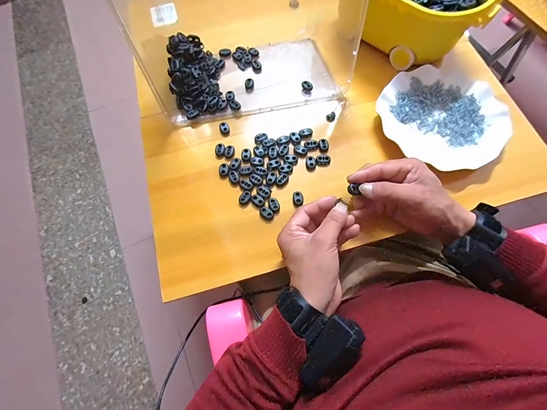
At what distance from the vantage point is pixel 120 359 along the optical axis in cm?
77.0

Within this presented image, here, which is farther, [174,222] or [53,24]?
[53,24]

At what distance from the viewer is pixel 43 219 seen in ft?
3.087

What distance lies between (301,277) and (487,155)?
0.332 metres

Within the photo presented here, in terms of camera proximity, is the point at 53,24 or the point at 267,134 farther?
the point at 53,24

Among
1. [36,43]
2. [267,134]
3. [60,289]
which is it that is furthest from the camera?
[36,43]

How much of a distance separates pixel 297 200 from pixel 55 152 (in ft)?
3.684

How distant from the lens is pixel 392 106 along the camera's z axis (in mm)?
424

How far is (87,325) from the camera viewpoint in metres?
0.801

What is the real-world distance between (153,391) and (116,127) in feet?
3.097

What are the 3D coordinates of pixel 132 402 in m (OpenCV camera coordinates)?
(-0.380, 0.532, 0.733)

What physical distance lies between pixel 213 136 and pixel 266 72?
158mm

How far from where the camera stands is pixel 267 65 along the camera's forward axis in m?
0.484

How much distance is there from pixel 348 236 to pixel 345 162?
0.125m

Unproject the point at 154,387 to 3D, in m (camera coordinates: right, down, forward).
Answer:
(-0.326, 0.499, 0.743)

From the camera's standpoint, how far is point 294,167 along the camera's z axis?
40.9cm

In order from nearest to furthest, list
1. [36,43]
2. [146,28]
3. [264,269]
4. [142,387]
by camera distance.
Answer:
1. [264,269]
2. [146,28]
3. [142,387]
4. [36,43]

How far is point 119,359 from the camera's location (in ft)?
2.525

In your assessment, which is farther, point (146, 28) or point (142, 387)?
point (142, 387)

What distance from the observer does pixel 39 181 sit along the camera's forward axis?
1.018 meters

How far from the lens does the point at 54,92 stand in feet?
3.829

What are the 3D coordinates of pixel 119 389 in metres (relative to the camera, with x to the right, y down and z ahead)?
(-0.419, 0.504, 0.740)

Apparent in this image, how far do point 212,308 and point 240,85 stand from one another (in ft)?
1.177
